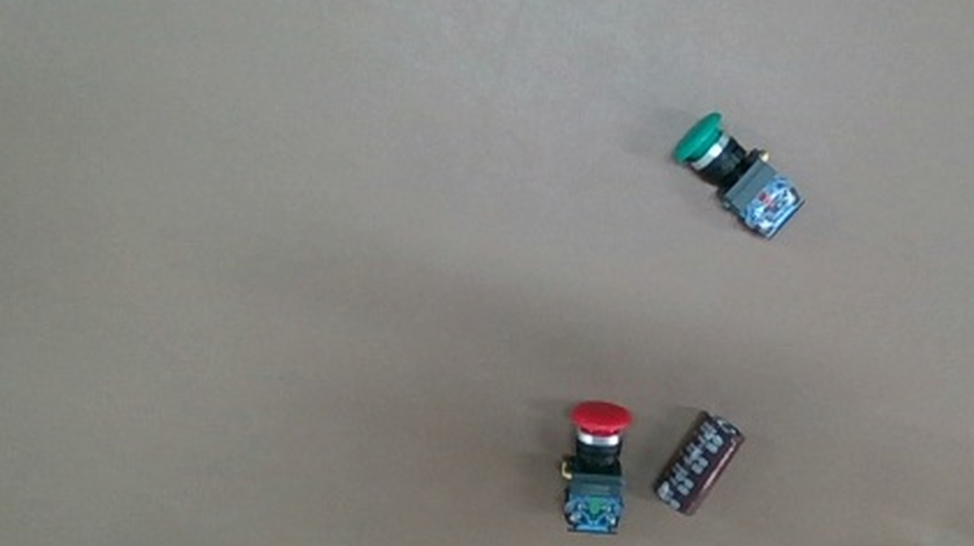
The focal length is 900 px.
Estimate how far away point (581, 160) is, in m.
0.561
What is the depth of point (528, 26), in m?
0.549
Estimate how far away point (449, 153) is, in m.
0.558
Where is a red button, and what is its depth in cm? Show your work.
Location: (598, 417)
Opposite edges: (572, 418), (632, 418)
Size in the image = 632 - 572 = 60 px
True size ≈ 3.8 cm
Depth = focal length × true size / size in the image = 900 × 3.8 / 60 = 57.0 cm
